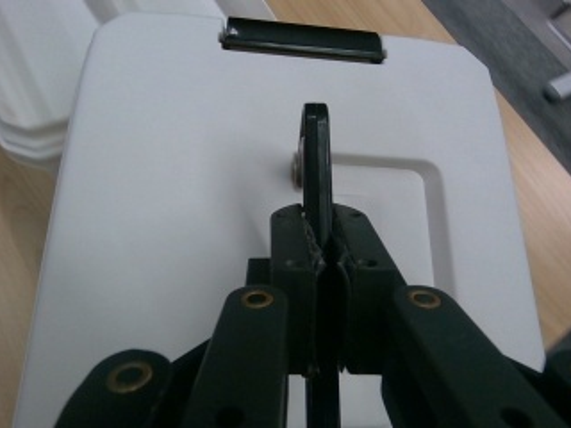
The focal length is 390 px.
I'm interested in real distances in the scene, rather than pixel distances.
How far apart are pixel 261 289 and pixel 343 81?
0.399ft

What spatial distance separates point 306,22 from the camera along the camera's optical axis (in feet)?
1.44

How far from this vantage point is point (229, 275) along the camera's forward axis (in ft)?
0.42

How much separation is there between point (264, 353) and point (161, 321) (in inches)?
2.62

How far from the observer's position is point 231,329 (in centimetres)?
6.3

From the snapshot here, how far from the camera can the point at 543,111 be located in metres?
1.30

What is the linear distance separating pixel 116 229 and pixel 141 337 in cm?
3.5

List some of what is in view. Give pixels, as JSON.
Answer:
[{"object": "black latch", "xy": [304, 40]}]

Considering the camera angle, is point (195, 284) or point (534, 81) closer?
point (195, 284)

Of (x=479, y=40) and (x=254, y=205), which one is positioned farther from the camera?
(x=479, y=40)

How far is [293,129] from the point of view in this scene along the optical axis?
0.518 feet

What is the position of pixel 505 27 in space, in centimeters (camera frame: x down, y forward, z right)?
(-68.8, 142.7, 81.1)

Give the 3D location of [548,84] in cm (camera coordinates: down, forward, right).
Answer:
(-43.0, 128.8, 87.4)

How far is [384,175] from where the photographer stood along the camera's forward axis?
16.3 centimetres

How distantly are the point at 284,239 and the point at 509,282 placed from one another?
0.11m

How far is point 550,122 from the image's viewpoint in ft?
4.23

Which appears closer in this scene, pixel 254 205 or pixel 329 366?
pixel 329 366

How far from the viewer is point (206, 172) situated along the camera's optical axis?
0.14 m
